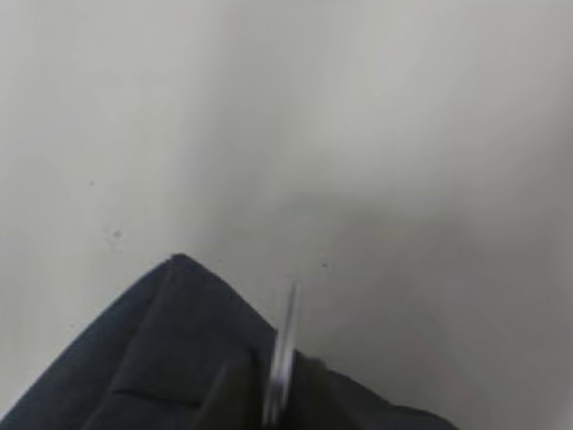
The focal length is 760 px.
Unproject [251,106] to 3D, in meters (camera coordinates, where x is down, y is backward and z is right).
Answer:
(-0.045, -0.321, -0.015)

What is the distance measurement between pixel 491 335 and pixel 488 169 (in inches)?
2.28

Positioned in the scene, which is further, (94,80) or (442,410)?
(94,80)

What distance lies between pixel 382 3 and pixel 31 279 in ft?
0.73

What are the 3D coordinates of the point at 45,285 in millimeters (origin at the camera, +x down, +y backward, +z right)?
(36, -384, -122)

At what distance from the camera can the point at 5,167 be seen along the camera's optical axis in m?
0.40

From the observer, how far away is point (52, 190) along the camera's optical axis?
0.38m

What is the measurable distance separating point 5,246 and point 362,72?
0.22 m

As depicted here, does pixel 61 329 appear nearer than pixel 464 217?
No

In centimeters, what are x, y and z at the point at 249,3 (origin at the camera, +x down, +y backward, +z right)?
(-8.8, -32.3, -1.5)

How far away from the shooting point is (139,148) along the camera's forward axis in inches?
13.90

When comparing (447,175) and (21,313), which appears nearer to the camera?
(447,175)

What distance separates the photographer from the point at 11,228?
1.309 feet

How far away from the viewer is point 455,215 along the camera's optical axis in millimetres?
273

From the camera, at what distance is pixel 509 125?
26.4cm

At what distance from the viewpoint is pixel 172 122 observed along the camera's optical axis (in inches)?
13.52

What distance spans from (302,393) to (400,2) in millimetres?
216

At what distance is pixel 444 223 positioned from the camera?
0.28m

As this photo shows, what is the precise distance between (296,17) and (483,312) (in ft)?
0.45

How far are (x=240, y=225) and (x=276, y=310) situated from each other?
0.04 meters

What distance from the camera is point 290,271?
308 millimetres
